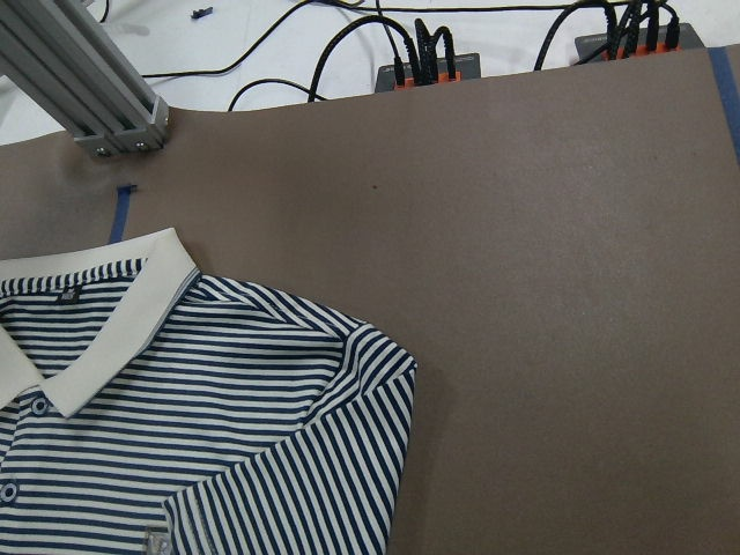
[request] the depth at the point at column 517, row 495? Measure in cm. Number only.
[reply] 25.9
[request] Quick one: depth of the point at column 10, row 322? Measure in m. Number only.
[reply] 0.365
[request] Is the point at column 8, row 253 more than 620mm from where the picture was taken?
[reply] Nope.
